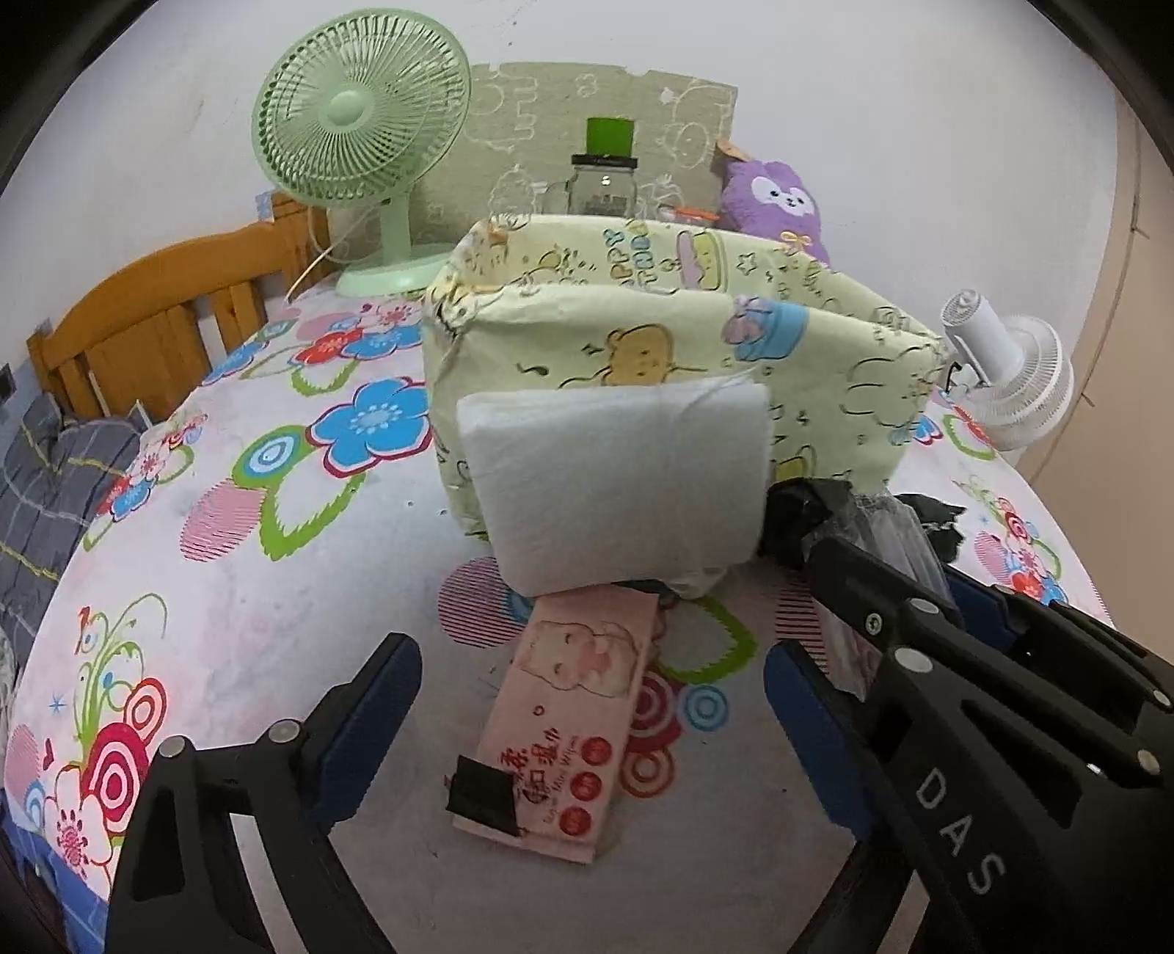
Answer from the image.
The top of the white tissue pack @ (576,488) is 7.8cm above the tabletop.
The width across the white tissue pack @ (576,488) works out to 8.5cm.
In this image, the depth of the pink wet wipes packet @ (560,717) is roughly 11.9cm.
